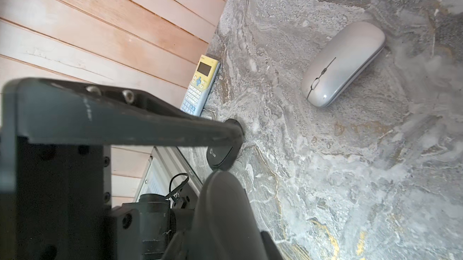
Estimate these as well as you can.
- What's the grasp width for the white mouse?
A) 5.5 cm
B) 3.7 cm
- A)
- From this vantage point, how far off is the white mouse?
A) 136.5 cm
B) 47.3 cm
C) 80.4 cm
D) 27.9 cm
- D)
